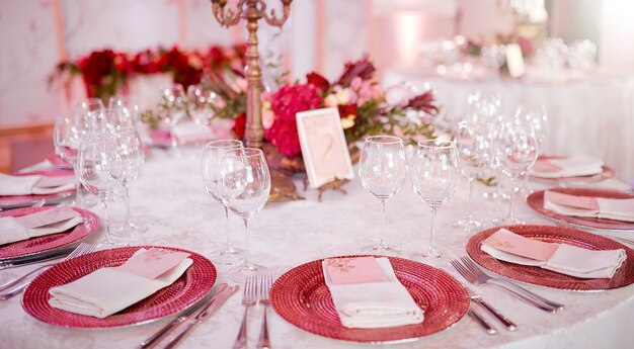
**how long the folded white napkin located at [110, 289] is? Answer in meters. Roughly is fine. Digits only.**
0.2

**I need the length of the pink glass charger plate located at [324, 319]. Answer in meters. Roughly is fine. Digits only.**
0.3

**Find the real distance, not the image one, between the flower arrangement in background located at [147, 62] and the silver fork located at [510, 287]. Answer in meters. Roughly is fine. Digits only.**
2.5

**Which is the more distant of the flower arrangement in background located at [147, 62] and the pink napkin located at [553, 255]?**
flower arrangement in background

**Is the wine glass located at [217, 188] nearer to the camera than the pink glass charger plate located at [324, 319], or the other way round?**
pink glass charger plate

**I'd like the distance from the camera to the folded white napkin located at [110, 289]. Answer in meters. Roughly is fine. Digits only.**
1.5

